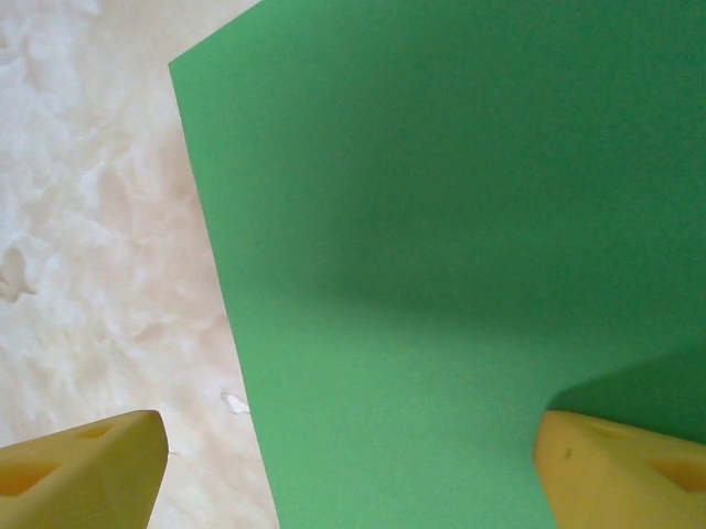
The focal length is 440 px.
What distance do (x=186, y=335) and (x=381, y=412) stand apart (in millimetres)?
78

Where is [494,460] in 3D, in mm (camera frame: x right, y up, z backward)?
(32, -44, -98)

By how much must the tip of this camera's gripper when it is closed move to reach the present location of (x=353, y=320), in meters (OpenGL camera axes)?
(-0.001, 0.022, -0.019)

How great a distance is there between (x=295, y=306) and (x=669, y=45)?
3.84 inches

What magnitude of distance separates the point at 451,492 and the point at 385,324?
44 mm

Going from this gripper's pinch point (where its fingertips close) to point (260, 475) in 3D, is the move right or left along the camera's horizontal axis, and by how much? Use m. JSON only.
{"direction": "left", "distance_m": 0.031}

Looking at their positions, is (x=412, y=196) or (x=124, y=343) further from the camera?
(x=124, y=343)

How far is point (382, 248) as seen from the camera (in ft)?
0.342

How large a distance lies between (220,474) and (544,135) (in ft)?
0.494

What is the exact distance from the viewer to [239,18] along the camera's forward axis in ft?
0.374

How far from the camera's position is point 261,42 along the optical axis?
112 mm

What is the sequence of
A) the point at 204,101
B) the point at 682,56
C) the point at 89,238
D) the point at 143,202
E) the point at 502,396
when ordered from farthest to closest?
the point at 89,238 > the point at 143,202 > the point at 204,101 > the point at 502,396 > the point at 682,56

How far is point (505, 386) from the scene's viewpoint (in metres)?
0.094

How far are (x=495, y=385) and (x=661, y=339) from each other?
0.033m

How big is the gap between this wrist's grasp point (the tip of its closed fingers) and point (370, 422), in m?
0.023

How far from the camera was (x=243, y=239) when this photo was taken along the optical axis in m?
0.128

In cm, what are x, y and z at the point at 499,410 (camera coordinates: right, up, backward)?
(3.2, -3.1, -9.6)

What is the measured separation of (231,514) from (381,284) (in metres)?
0.112

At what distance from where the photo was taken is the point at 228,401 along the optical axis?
146 millimetres

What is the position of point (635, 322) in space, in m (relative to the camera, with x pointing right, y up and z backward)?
(0.052, -0.010, -0.079)

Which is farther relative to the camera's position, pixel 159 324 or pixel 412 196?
pixel 159 324

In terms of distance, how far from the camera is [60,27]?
160 millimetres

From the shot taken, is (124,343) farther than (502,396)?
Yes

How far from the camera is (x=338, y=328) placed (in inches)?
4.54

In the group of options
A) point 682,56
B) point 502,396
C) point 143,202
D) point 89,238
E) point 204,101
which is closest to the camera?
point 682,56

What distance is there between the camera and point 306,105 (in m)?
0.109

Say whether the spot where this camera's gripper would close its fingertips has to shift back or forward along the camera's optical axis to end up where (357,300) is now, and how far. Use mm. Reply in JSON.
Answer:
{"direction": "forward", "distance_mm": 17}
